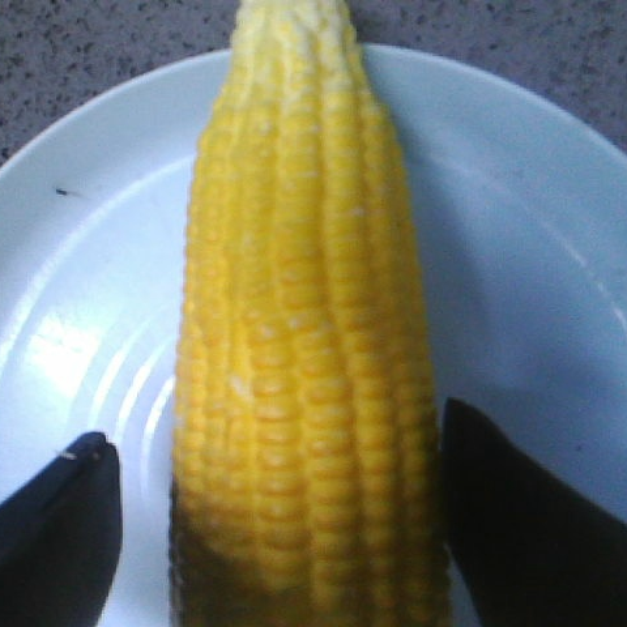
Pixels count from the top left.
Question: distance gripper fingertips→the plate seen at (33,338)?
Answer: 7.2 centimeters

Question: Find the depth of the corn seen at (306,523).
Answer: 9.7 centimeters

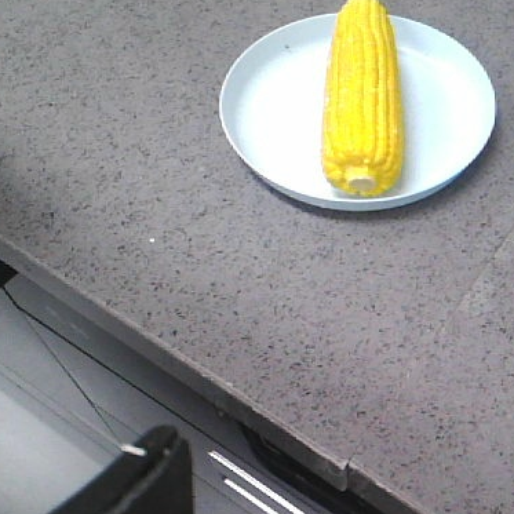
Question: distance gripper fingertips→the plate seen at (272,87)?
Answer: 40.9 centimeters

Question: Find the depth of the corn.
Answer: 41.1 centimeters

